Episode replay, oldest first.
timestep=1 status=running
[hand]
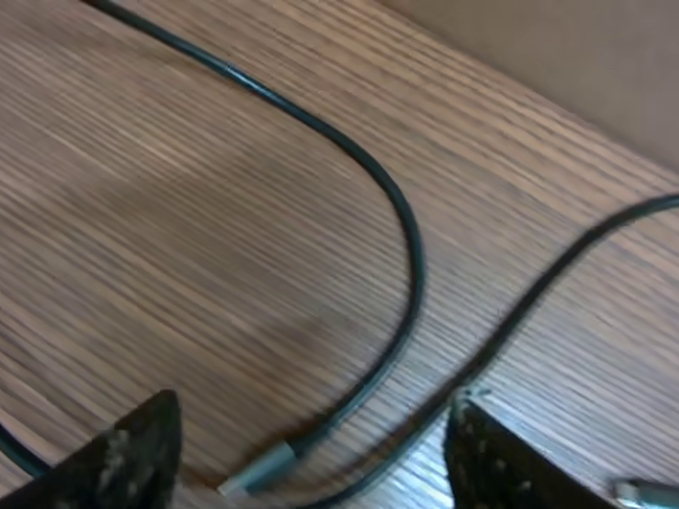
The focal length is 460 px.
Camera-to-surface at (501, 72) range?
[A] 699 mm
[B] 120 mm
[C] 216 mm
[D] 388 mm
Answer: [C]
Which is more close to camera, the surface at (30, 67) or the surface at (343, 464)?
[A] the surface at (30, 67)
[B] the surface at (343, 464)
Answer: [B]
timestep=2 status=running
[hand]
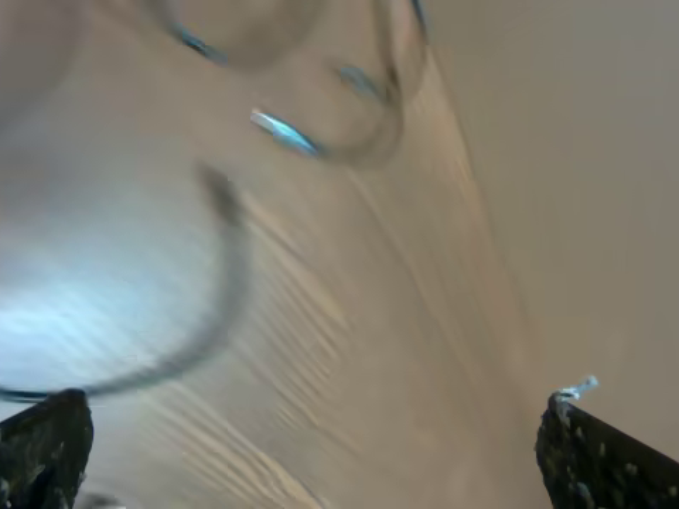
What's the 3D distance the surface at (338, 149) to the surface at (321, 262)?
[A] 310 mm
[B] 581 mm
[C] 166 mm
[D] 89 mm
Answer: [D]
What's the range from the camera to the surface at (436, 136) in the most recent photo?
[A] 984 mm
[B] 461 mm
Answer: [B]
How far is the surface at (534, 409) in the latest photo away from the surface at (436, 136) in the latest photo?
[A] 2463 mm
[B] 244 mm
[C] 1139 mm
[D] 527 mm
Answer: [D]
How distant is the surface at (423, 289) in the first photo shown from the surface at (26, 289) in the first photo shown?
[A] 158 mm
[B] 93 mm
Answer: [A]
